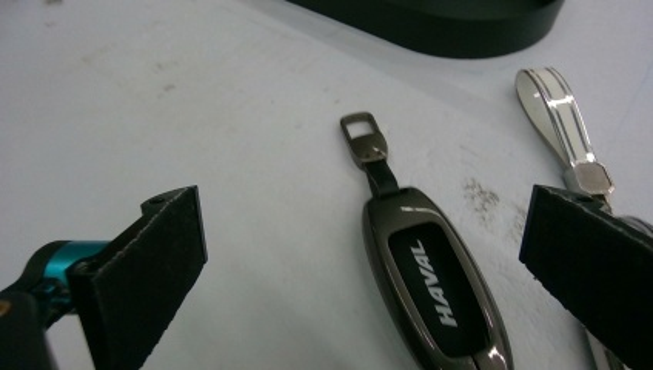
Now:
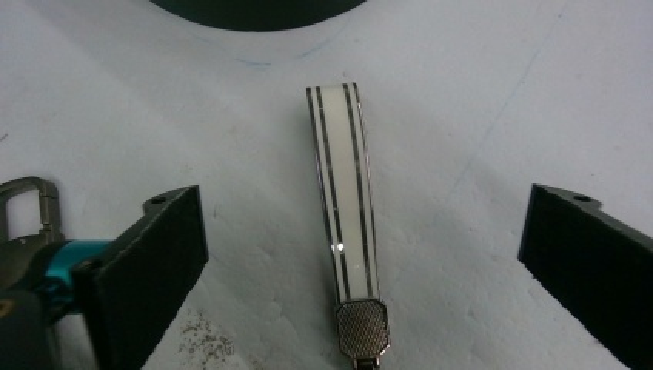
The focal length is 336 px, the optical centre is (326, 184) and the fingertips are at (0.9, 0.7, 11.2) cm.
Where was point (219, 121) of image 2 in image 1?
[460, 95]
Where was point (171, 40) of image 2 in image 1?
[422, 63]
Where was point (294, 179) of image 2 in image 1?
[516, 124]
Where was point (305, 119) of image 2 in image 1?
[513, 96]
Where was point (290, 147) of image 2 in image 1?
[508, 108]
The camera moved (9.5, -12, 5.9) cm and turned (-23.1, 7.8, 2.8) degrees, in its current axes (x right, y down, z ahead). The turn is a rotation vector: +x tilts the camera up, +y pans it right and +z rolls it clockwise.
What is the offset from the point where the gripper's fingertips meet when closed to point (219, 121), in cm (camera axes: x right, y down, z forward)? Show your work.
Same point in image 1: (460, 95)
Lens distortion: small
With the camera's turn undone = (460, 95) rotated by (23.1, -7.8, -2.8) degrees = (423, -76)
Shift in x = 423 − 219 = 204 px
Pixels from centre = 423 − 326 = 97 px
Depth = (focal length × move right − pixels from centre × move ahead) / shift = (336 × 9.5 − 97 × 5.9) / 204 = (3192 − 572.3) / 204 = 2619.7 / 204 = 12.8 cm
Right of the camera = (x − centre x) × depth / focal length = (219 − 326) × 12.8 / 336 = -4.1 cm
Down from the camera = (y − centre y) × depth / focal length = (121 − 184) × 12.8 / 336 = -2.4 cm
Offset = (right, down, depth) − fingertips = (-4.1, -2.4, 12.8) − (0.9, 0.7, 11.2) = (-5.0, -3.1, 1.6) cm
Would closing now pinch that exact spot? no
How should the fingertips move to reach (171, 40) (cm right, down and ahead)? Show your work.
Same point in image 1: (422, 63)
Lens distortion: small
With the camera's turn undone = (422, 63) rotated by (23.1, -7.8, -2.8) degrees = (382, -125)
Shift in x = 382 − 171 = 211 px
Pixels from centre = 382 − 326 = 56 px
Depth = (focal length × move right − pixels from centre × move ahead) / shift = (336 × 9.5 − 56 × 5.9) / 211 = (3192 − 330.4) / 211 = 2861.6 / 211 = 13.6 cm
Right of the camera = (x − centre x) × depth / focal length = (171 − 326) × 13.6 / 336 = -6.3 cm
Down from the camera = (y − centre y) × depth / focal length = (40 − 184) × 13.6 / 336 = -5.8 cm
Offset = (right, down, depth) − fingertips = (-6.3, -5.8, 13.6) − (0.9, 0.7, 11.2) = (-7.2, -6.5, 2.4) cm
Would closing now pinch that exact spot? no
